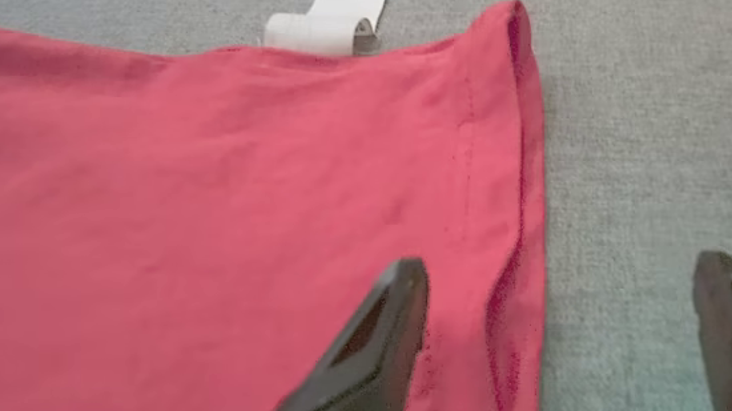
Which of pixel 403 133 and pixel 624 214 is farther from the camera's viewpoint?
pixel 403 133

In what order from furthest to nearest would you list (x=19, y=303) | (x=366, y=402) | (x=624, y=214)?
(x=19, y=303) → (x=624, y=214) → (x=366, y=402)

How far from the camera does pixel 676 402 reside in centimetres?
11.0

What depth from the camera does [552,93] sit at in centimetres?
17.9

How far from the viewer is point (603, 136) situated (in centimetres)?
16.2

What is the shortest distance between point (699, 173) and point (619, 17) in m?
0.080

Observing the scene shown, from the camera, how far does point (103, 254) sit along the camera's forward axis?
6.70 inches

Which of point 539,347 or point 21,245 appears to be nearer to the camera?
point 539,347

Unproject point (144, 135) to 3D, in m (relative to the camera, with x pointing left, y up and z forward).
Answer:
(0.056, 0.018, 0.196)

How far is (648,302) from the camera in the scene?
0.413 feet

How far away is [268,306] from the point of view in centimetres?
14.8

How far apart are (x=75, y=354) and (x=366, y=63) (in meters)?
0.104

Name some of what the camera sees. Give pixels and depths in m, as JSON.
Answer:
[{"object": "bare grey sofa", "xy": [656, 93], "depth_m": 0.171}]

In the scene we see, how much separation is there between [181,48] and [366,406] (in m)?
0.177

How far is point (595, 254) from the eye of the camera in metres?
0.137

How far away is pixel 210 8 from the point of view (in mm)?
255

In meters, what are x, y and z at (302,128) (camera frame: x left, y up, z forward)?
(0.016, 0.020, 0.186)

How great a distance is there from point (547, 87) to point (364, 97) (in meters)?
0.051
